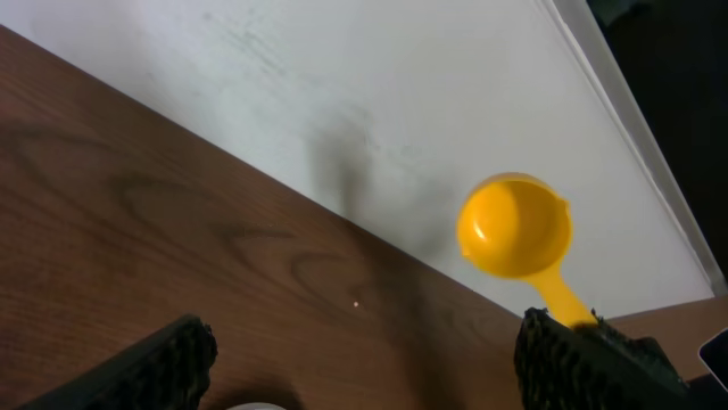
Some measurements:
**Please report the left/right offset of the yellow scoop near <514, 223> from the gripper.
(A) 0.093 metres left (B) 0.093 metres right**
B

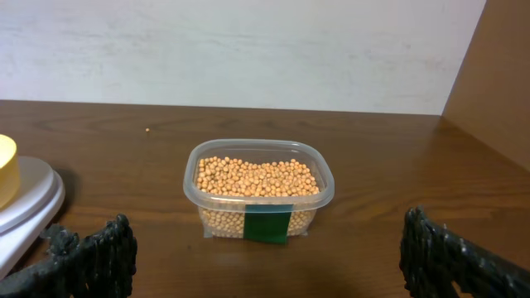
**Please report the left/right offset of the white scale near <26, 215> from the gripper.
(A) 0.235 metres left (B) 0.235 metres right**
A

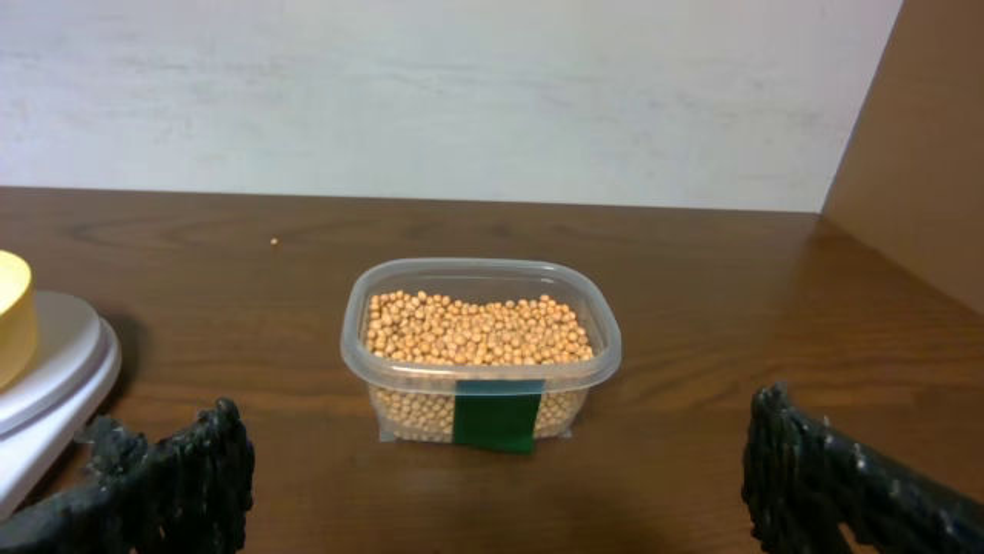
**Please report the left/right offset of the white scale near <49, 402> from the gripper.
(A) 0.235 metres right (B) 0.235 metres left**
B

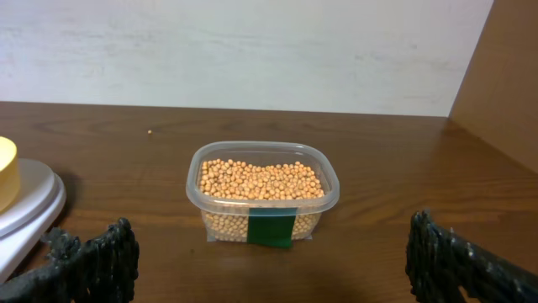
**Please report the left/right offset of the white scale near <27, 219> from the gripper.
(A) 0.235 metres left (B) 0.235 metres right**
A

